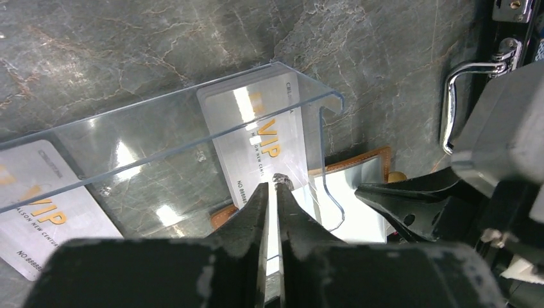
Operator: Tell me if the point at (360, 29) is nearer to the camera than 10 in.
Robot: yes
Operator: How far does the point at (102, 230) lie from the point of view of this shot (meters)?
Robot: ~0.18 m
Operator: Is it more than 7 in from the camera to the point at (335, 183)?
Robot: yes
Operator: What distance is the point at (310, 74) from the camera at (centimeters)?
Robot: ~19 cm
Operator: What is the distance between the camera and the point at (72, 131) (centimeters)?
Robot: ~15 cm
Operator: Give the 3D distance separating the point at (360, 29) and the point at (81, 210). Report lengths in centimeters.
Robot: ~21 cm
